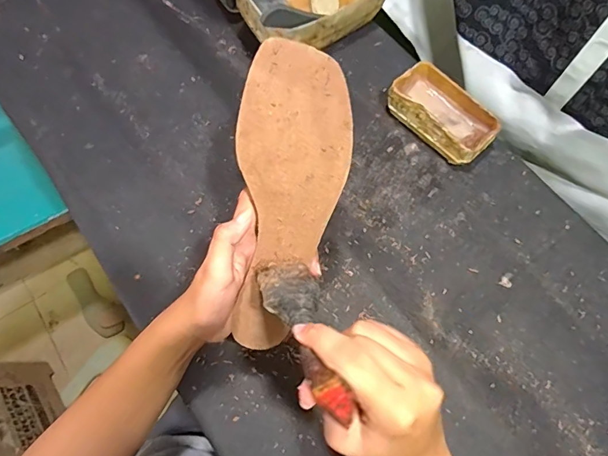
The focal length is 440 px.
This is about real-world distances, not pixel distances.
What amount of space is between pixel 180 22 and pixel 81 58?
0.144 m

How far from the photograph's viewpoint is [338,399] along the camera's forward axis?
221 mm

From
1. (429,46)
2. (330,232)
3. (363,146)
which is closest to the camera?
(330,232)

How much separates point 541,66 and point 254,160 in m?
0.483

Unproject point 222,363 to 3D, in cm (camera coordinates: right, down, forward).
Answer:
(-8.1, 13.5, 44.1)

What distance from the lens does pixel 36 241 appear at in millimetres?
1102

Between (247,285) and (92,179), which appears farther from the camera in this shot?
(92,179)

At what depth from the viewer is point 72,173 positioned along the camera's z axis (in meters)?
0.523

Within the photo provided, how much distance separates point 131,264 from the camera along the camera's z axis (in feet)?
1.556

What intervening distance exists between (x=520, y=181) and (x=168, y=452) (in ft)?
1.658

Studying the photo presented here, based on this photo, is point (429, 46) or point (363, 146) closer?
point (363, 146)

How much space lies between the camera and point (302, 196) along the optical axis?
34.0 centimetres

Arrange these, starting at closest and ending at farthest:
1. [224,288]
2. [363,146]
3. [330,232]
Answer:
[224,288]
[330,232]
[363,146]

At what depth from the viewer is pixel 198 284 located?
1.072 feet

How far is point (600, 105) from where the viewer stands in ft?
1.879

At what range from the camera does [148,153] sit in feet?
1.739

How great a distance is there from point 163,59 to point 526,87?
51.1 cm

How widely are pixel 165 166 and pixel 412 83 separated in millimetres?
320

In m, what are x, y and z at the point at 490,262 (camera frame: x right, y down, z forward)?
(0.211, 0.039, 0.499)

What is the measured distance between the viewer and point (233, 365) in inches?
17.39

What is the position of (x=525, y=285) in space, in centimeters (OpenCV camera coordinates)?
(24.4, 6.3, 48.6)

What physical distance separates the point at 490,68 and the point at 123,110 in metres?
0.525

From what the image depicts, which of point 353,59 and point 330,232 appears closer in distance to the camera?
point 330,232
